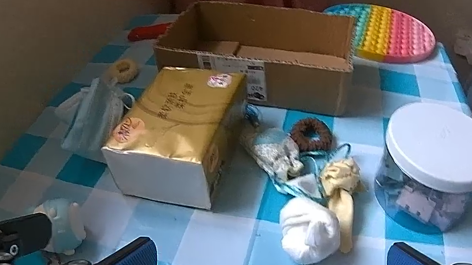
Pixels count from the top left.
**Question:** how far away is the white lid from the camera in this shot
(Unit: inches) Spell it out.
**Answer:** eleven inches

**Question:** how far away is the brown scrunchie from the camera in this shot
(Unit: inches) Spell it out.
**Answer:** fifteen inches

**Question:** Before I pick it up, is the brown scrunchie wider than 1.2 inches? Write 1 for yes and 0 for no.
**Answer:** 1

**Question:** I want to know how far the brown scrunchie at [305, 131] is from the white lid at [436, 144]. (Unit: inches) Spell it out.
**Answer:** six inches

